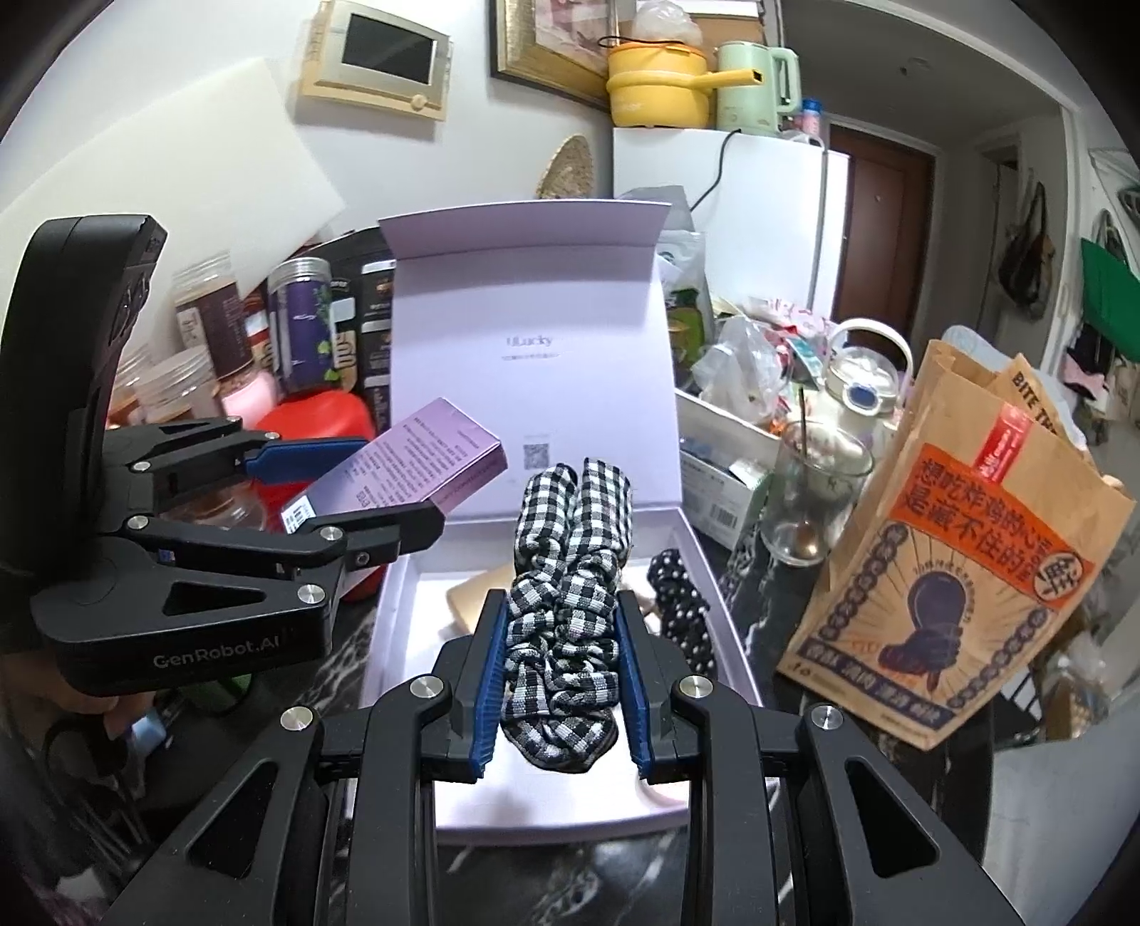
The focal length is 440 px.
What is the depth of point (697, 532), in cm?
39.4
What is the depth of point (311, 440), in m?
0.163
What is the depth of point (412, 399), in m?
0.320
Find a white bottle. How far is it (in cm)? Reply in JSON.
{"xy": [862, 383], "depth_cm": 33.1}
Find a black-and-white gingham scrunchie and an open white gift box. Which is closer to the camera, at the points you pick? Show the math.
Black-and-white gingham scrunchie: at (570, 570), depth ≈ 11.7 cm
Open white gift box: at (400, 592), depth ≈ 30.0 cm
Compare the depths: 11.7 < 30.0
Closer: black-and-white gingham scrunchie
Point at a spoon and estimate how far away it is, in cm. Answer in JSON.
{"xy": [805, 531], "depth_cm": 35.8}
